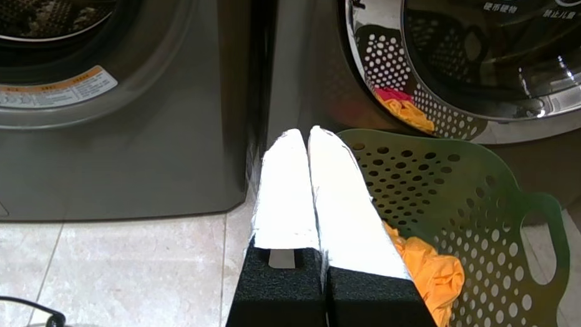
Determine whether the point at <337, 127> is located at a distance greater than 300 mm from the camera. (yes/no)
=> yes
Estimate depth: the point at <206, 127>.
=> I'd estimate 64.9 cm.
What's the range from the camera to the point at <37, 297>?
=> The depth is 71.2 cm.
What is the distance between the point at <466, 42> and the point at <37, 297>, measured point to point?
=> About 81.5 cm.
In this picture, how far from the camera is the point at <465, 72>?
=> 55.8 cm or so.
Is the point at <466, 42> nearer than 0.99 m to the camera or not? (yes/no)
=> yes
